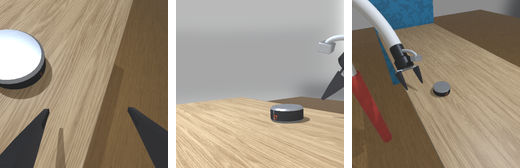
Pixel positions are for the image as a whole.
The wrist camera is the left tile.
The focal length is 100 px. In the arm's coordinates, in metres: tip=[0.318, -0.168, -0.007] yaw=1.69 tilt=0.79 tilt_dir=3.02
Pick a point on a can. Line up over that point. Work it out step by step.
Can: at (9, 59)
Spot straight below the gripper: (77, 112)
Error right in the picture: about -0.098 m
Error up in the picture: about 0.066 m
Picture right, in the arm's axes = (cos(yaw), sin(yaw)) = (cos(1.69), sin(1.69)) = (-0.119, 0.993)
Picture up, in the arm's axes = (-sin(yaw), cos(yaw)) = (-0.993, -0.119)
Move = error right * picture right + error up * picture up = -0.098 * (-0.119, 0.993) + 0.066 * (-0.993, -0.119) = (-0.054, -0.105) m
Target = tip + move = (0.318, -0.168) + (-0.054, -0.105) = (0.264, -0.273) m
Distance to move = sqrt((-0.054)^2 + (-0.105)^2) = 0.118 m
Lined up before the move (within 0.02 m)? 0.118 >= 0.02, so no
